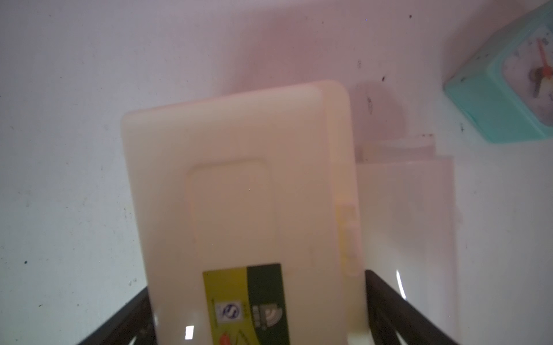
farther of point [40, 218] and point [194, 126]: Point [40, 218].
point [183, 202] z distance from camera: 7.0cm.
point [40, 218] → point [473, 101] length: 35.4cm.
distance from camera to point [473, 101]: 13.5cm.
